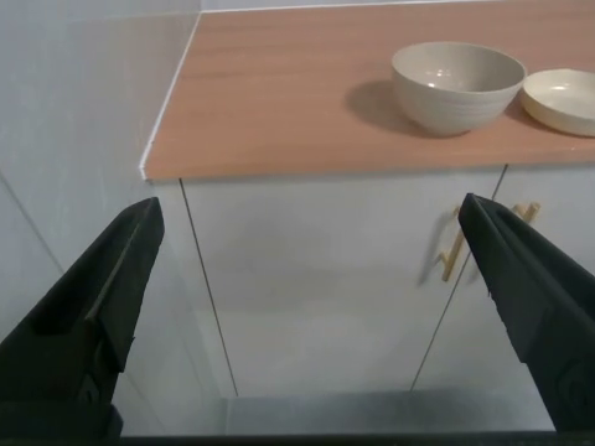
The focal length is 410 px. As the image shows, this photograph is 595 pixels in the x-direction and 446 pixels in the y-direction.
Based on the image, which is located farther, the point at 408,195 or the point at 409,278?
the point at 409,278

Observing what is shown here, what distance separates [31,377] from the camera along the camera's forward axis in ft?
0.22

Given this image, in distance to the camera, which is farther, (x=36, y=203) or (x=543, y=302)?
(x=36, y=203)

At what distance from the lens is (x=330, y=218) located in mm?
485

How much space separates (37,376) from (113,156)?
31.4 cm

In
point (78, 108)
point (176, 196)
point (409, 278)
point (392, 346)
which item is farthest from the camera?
point (392, 346)

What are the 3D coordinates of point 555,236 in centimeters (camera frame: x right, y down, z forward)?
(32.9, 1.7, 52.3)

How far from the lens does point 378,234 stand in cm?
50.7

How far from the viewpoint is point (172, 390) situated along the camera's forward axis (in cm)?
50.9

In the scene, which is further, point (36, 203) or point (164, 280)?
point (164, 280)

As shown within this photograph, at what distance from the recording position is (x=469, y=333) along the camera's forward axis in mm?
689

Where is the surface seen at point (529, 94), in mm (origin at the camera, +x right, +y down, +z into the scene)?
(256, -141, 454)

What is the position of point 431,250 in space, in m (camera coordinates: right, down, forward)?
(0.175, 0.036, 0.532)

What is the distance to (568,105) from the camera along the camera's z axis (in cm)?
49.1

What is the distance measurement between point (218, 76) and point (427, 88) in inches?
11.19

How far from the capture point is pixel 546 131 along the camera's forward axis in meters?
0.45

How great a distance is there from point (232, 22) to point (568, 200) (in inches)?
21.71

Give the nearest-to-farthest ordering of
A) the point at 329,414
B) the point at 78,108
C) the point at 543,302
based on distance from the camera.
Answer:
1. the point at 543,302
2. the point at 78,108
3. the point at 329,414

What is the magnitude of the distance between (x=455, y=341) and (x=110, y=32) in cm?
67.5

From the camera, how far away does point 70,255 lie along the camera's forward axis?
27.4 centimetres

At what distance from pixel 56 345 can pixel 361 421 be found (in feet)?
2.95

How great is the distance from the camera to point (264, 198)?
0.46 metres

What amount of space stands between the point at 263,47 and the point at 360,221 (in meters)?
0.31
